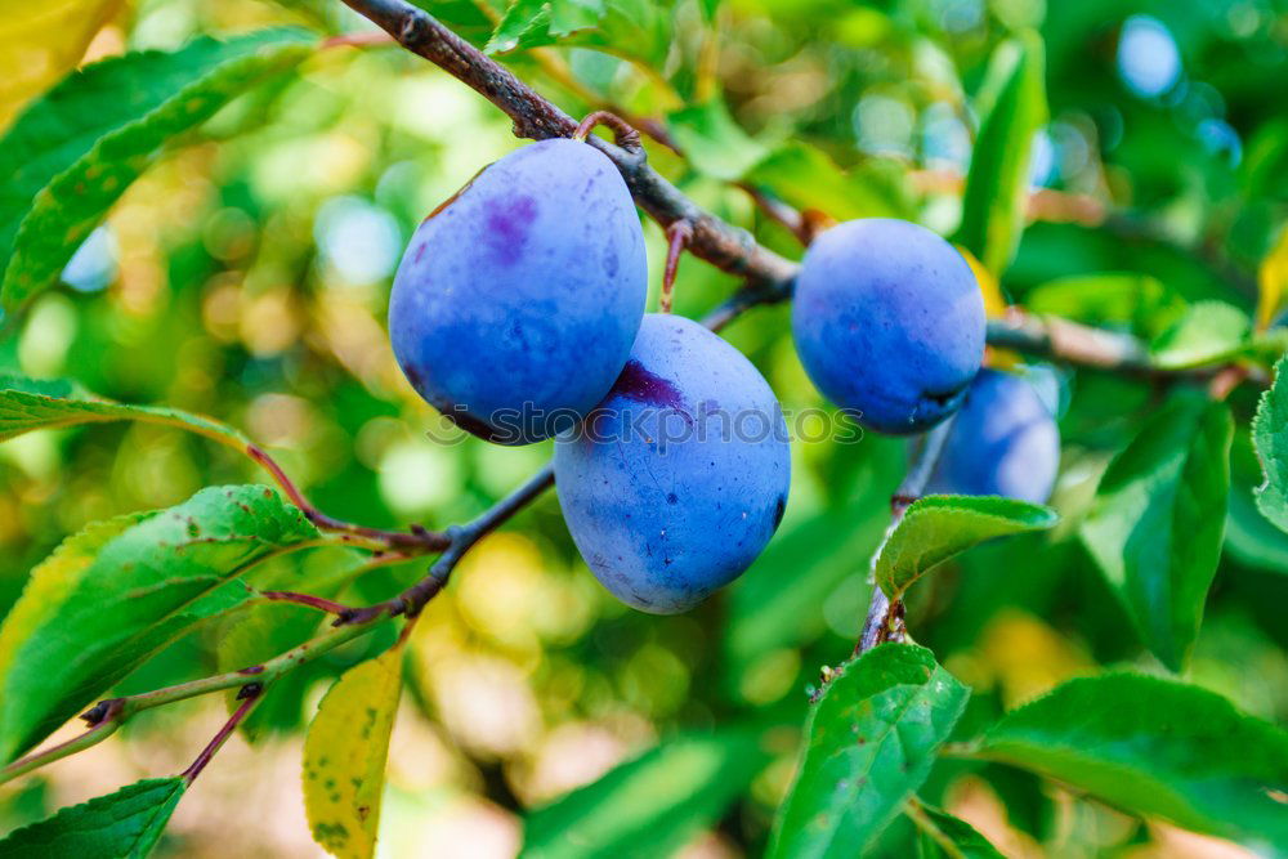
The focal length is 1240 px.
estimated 3D distance, the cluster of plums near (647, 381) to the sunlit leaf near (1164, 520) = 10.2cm.
larger camera distance the blue plum near (523, 294) or the sunlit leaf near (1164, 520) = The sunlit leaf.
required jaw opening for the sunlit leaf near (1164, 520) = 2.4cm.
real length of the cluster of plums near (647, 381) = 10.0cm.
object width the blue plum near (523, 294) = 3.3cm.
distance camera to the thin twig near (454, 553) = 19.9cm.
